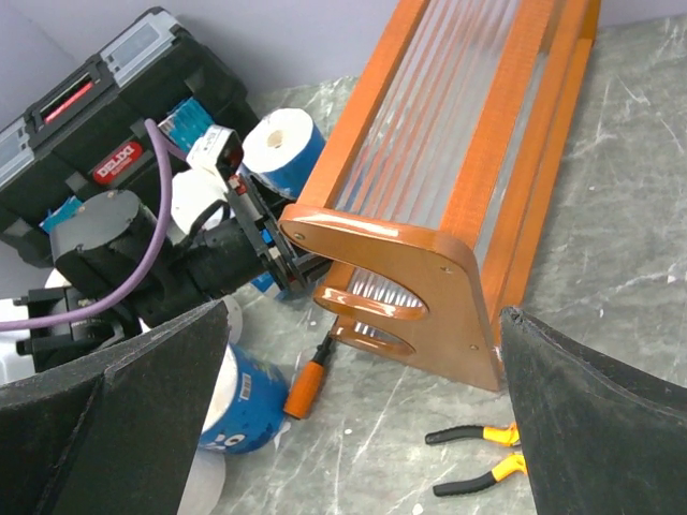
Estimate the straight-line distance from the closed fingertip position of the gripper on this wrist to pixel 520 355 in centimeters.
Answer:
5.1

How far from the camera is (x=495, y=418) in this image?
1.465 feet

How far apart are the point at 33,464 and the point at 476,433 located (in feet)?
1.414

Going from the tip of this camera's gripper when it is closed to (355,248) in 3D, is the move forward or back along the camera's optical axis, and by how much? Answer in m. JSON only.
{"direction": "forward", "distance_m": 0.102}

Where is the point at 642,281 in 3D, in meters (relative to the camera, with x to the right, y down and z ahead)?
(0.301, 0.024, 0.446)

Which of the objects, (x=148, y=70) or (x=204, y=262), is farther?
(x=148, y=70)

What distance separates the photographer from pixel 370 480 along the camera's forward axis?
0.471 metres

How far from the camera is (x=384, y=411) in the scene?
498 mm

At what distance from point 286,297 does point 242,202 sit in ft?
0.827

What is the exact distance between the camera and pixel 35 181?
2.187 ft

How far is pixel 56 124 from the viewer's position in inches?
26.82

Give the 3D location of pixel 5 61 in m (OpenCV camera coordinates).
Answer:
(-0.571, -0.332, 0.824)

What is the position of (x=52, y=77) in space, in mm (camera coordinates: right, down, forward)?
(-536, -332, 891)

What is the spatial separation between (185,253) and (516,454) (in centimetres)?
34.2

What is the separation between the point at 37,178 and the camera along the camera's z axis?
66.5cm

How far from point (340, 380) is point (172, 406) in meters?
0.438

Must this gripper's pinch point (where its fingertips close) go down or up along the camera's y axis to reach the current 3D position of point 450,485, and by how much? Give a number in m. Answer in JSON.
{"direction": "down", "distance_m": 0.197}

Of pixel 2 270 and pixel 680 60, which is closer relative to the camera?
pixel 680 60

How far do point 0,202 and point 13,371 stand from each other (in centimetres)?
42.8

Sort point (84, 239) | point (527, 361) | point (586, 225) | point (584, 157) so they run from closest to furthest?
point (527, 361), point (84, 239), point (586, 225), point (584, 157)

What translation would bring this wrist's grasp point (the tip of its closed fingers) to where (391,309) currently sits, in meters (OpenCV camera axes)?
(0.031, 0.021, 0.200)

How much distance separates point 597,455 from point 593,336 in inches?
16.49

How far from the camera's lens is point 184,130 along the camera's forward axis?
69.9cm

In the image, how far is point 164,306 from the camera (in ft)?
1.248

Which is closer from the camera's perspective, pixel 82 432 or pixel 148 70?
pixel 82 432

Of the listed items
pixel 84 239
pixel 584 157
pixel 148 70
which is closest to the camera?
pixel 84 239

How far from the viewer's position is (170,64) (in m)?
0.661
